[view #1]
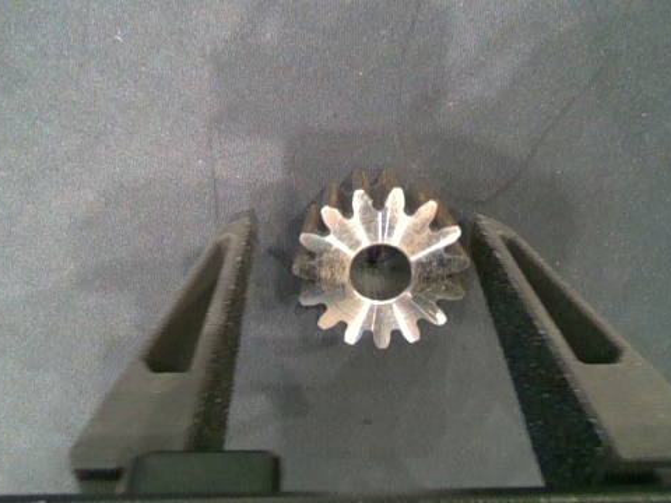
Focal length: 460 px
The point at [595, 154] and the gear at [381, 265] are 63 millimetres apart.
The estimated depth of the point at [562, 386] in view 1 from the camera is 75 millimetres.
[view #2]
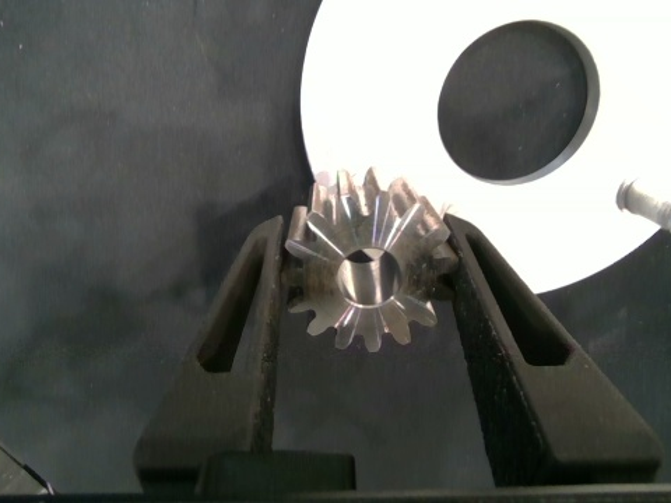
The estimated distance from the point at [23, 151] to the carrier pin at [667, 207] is 214 millimetres.
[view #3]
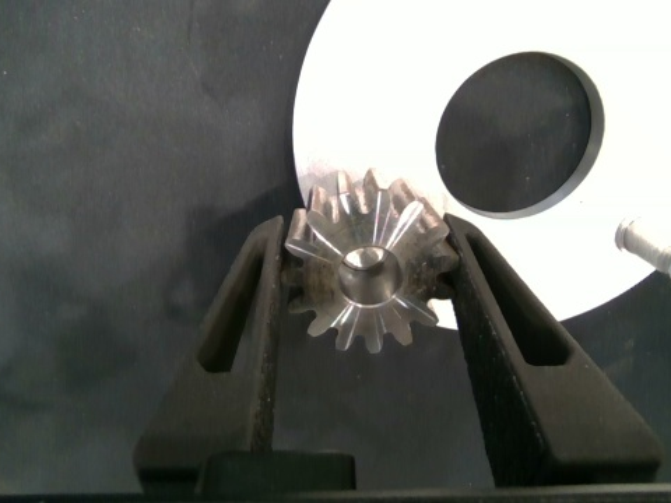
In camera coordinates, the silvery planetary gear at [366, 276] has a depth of 111 millimetres.
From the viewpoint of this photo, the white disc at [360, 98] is 138 millimetres away.
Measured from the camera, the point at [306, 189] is 149 millimetres away.
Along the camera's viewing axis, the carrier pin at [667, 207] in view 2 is 136 millimetres out.
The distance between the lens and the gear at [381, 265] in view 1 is 117 millimetres.
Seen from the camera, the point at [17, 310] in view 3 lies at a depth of 175 millimetres.
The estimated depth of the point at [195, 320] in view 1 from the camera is 90 millimetres.
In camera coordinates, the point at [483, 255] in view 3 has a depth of 102 millimetres.
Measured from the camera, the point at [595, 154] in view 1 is 119 millimetres away.
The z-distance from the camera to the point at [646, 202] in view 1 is 123 millimetres.
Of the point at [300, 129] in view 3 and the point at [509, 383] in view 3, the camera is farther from the point at [300, 129] in view 3.
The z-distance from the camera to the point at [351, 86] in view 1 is 115 millimetres.
